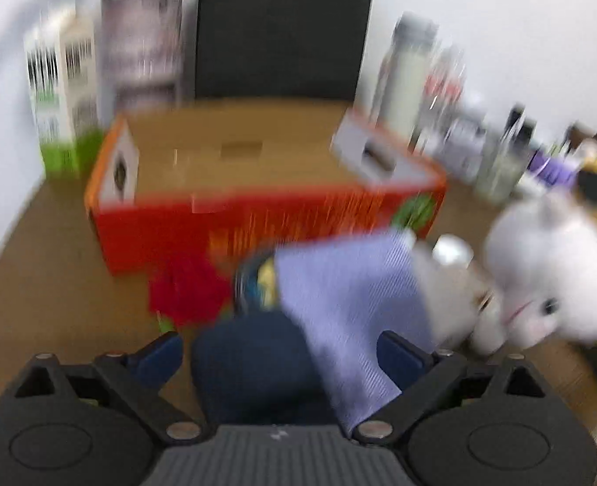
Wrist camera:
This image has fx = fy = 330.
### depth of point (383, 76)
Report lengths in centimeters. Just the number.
59.1

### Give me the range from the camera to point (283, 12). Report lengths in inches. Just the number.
15.1

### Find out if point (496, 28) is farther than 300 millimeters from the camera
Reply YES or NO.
YES.

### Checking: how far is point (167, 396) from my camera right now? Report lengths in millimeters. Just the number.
177

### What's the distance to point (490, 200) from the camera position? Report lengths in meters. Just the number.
0.456

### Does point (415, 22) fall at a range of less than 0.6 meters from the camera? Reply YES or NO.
YES.

